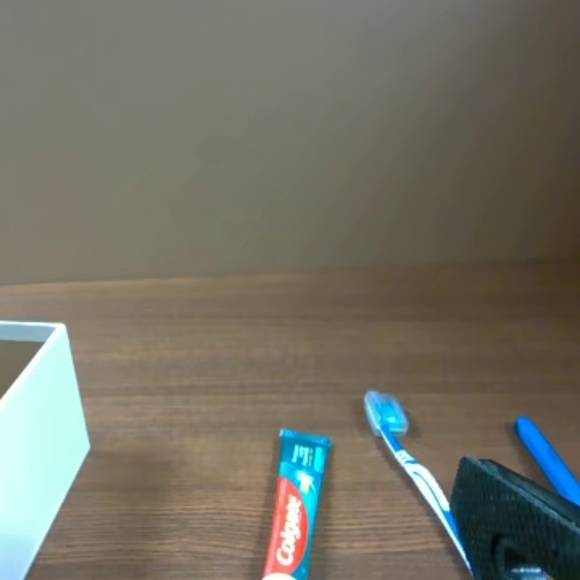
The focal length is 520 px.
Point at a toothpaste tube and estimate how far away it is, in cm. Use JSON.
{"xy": [305, 448], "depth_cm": 34.8}
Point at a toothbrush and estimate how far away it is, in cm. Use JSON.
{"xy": [387, 418], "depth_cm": 37.2}
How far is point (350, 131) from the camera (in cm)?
56.0
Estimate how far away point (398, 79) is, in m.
0.537
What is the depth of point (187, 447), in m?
0.367
